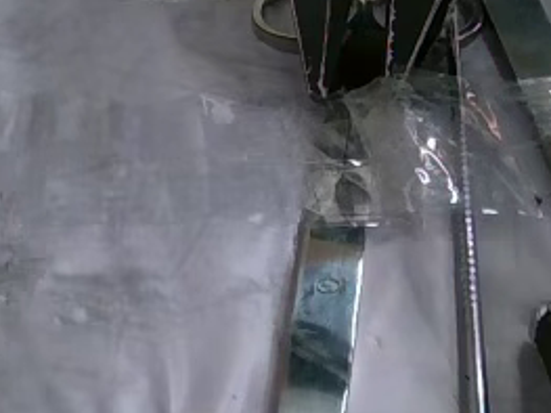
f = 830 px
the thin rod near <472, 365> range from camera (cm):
10.4
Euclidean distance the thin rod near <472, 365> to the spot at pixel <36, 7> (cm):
11.3
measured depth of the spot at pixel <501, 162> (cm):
13.0
